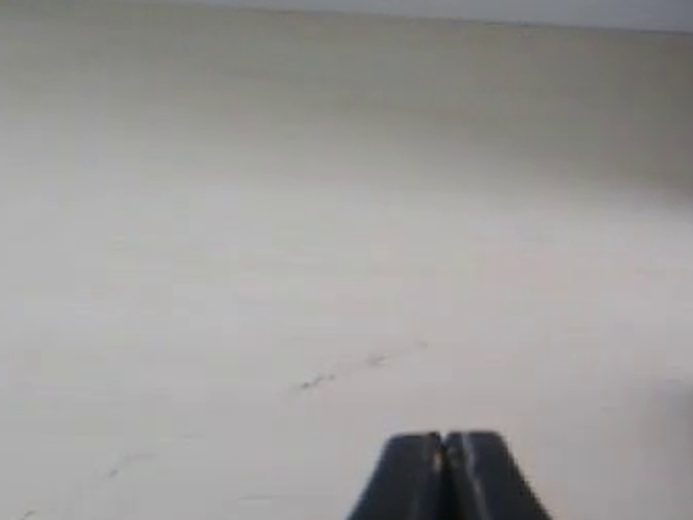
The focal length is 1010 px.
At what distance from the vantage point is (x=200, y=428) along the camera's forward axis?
1.215 ft

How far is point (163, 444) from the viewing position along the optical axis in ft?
1.194

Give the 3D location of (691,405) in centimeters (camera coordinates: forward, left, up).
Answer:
(38.0, -13.2, -5.6)

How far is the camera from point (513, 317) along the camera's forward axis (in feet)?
1.387

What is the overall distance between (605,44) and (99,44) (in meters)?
0.325

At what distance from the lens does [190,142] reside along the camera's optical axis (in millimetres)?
541

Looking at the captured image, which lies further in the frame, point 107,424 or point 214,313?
point 214,313

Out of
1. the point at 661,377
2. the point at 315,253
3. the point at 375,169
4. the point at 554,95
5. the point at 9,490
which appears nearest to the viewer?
the point at 9,490

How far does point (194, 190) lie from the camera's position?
50.3cm

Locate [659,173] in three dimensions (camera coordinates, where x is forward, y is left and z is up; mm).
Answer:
(523, -165, 46)

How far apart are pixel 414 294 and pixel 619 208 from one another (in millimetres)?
128

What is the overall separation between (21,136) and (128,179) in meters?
0.074

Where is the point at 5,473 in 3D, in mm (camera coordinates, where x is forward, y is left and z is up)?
(354, 113, -71)

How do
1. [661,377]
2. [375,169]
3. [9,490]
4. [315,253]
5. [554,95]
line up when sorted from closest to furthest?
1. [9,490]
2. [661,377]
3. [315,253]
4. [375,169]
5. [554,95]

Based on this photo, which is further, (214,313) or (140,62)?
(140,62)

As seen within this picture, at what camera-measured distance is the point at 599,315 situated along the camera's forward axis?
42.4cm

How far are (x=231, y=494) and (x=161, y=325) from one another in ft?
0.315

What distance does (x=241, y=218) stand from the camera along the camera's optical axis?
48.3 centimetres

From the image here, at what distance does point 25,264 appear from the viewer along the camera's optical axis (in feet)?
1.478

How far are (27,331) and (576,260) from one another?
0.236 m

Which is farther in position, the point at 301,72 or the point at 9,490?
the point at 301,72

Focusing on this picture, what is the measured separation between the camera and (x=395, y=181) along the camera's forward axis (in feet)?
1.683

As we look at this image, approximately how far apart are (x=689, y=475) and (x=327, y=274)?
0.175 m
